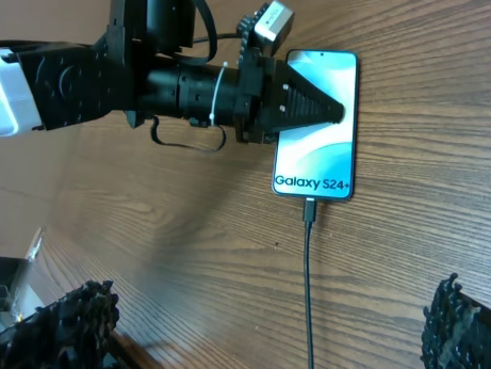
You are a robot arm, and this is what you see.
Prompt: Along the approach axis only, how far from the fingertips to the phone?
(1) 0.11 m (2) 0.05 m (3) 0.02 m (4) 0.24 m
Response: (4)

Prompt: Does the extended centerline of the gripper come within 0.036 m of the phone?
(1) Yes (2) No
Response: (2)

